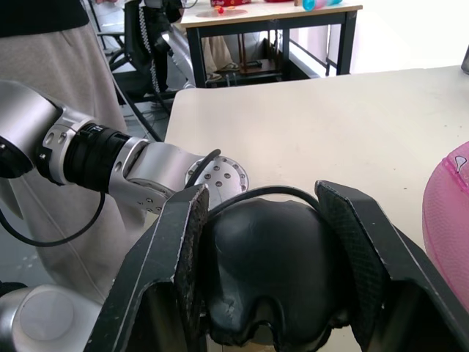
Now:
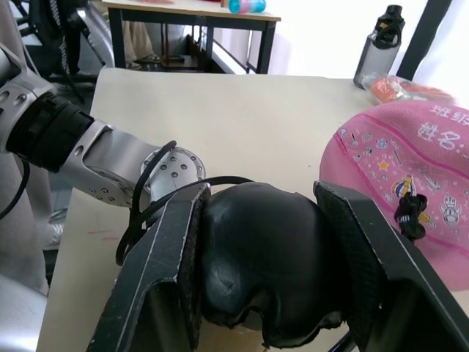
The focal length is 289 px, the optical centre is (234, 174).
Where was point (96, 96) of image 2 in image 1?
[172, 116]
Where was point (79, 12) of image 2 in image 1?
[163, 35]
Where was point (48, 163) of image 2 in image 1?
moved
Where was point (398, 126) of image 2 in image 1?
out of view
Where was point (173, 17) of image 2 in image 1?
[246, 26]
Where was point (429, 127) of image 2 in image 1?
out of view
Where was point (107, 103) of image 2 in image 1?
[181, 125]
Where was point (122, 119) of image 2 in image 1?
[194, 141]
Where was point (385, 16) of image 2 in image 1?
out of view
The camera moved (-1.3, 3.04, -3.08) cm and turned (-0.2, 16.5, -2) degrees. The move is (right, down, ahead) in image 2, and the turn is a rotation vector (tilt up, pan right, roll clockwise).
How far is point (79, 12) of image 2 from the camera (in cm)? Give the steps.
Match in image 1: (163, 35)
Lens distortion: small
Corrected for the turn = (163, 35) rotated by (0.2, -16.5, 2) degrees = (71, 12)
Shift in x = 71 - 79 = -8 px, too small to triangulate
Depth by eye ≈ 152.4 cm
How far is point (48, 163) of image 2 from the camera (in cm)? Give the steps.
Match in image 1: it moved, so can't triangulate
Depth by eye ≈ 22.1 cm
